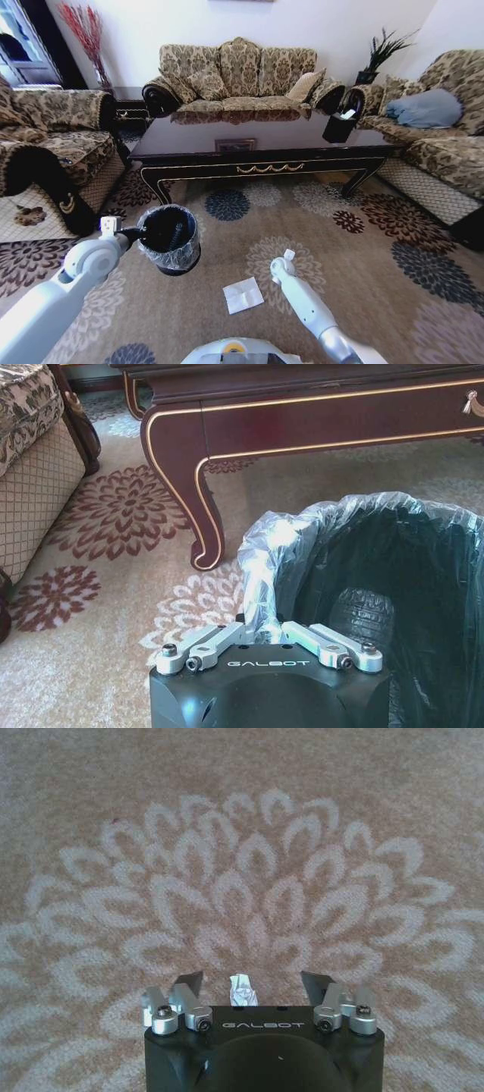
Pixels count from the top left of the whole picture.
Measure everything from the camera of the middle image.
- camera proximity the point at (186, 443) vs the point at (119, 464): The point at (186, 443)
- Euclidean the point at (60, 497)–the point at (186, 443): 67.2 centimeters
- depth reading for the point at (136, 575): 82.1 centimeters
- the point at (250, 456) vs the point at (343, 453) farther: The point at (343, 453)
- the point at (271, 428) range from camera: 57.0 centimeters
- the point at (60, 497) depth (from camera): 100.9 centimeters
